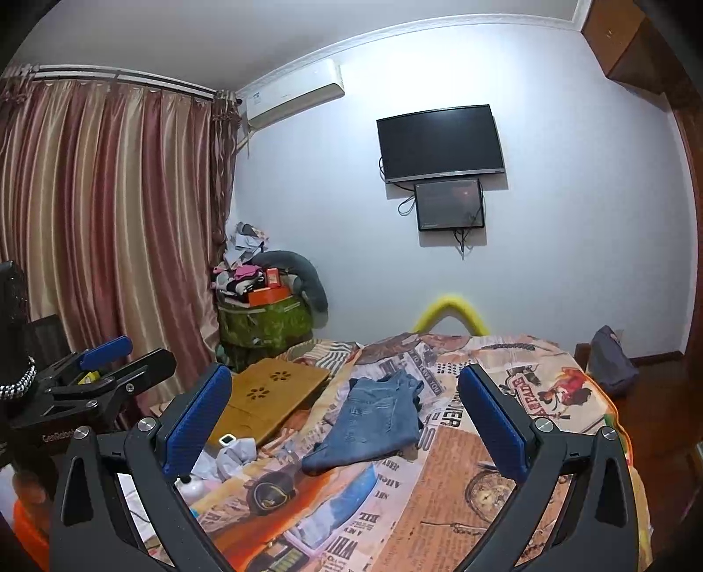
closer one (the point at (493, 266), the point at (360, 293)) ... the point at (493, 266)
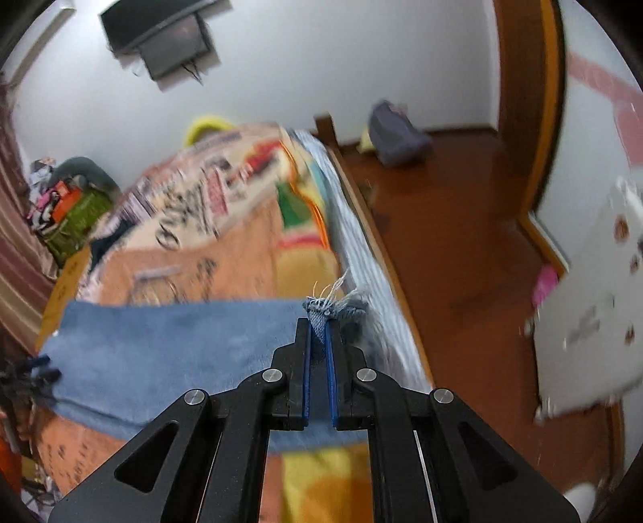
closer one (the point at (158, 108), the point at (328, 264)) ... the point at (328, 264)
